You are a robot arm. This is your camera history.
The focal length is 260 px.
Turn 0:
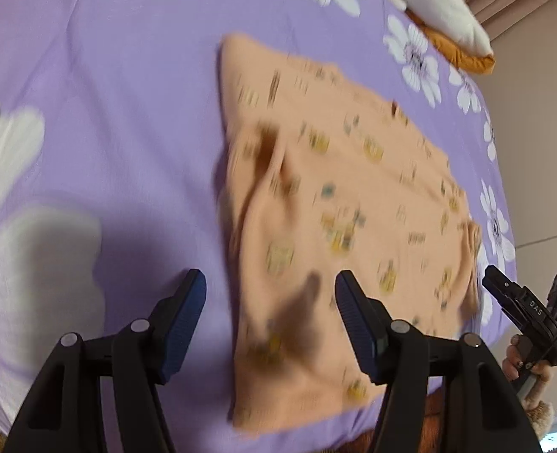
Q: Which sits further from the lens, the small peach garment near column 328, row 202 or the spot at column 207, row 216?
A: My answer is the small peach garment near column 328, row 202.
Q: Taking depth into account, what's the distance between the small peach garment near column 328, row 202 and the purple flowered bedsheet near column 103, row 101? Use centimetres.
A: approx 15.9 cm
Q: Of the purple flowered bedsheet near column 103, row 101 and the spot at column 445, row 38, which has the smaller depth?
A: The purple flowered bedsheet near column 103, row 101 is closer to the camera.
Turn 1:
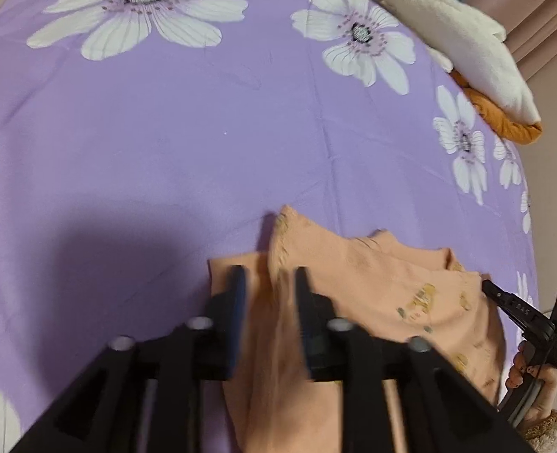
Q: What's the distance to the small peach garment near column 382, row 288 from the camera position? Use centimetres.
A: The depth is 16.0 cm.
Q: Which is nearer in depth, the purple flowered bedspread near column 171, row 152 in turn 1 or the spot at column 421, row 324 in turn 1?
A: The purple flowered bedspread near column 171, row 152 in turn 1 is nearer the lens.
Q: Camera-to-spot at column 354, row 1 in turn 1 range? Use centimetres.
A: The camera is 30.6 cm from the spot at column 354, row 1 in turn 1.
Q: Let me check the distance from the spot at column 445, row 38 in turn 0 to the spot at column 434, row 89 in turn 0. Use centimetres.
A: About 24.1 cm, straight-line.
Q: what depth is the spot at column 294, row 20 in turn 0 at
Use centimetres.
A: 26.1 cm.
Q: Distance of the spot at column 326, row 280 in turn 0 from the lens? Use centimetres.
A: 14.9 cm.
